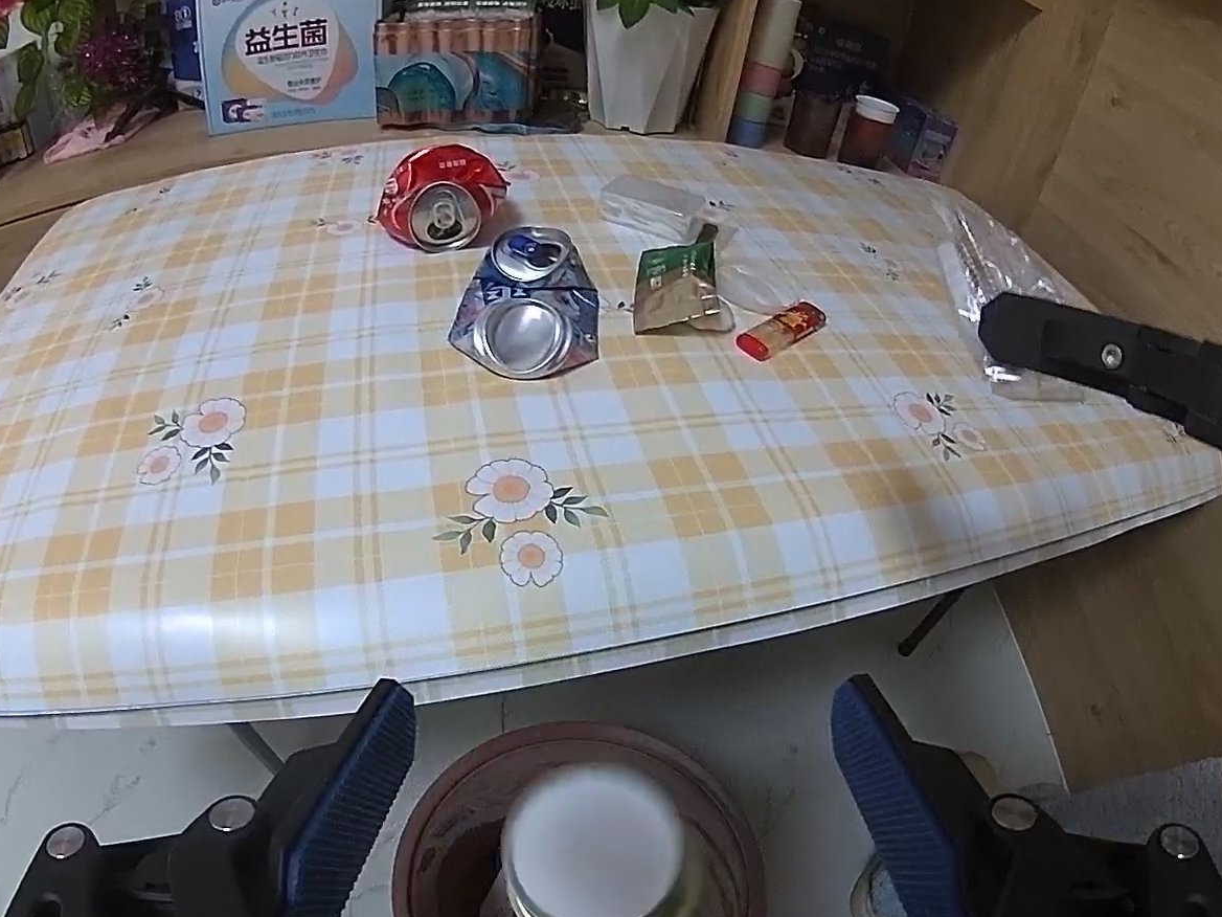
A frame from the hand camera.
Input: Estimate the crushed blue can at (527,317)'s real width, not how big it looks in the image. Use centimeters. No need to be exact. Digits only.
Output: 9
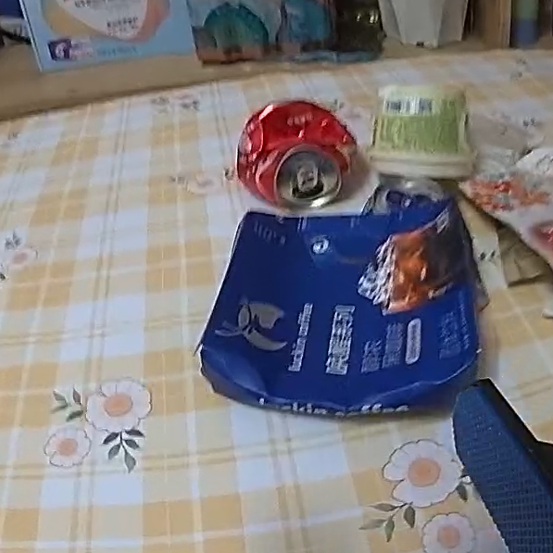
Input: Estimate the blue pouch at (336,315)'s real width, not how big it looks in the image. Use centimeters. No need to be exact. Digits only.
Output: 14
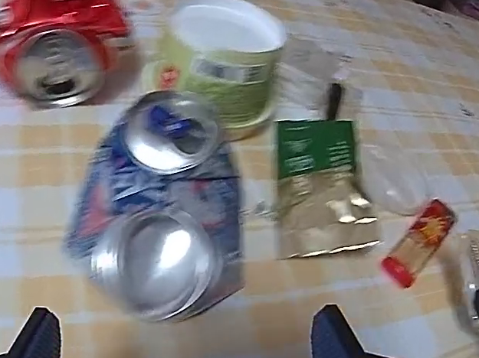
Input: Estimate the green packet at (324,215)'s real width, not how big it looks in the image. Use centimeters. No need to be exact. Digits only.
Output: 5
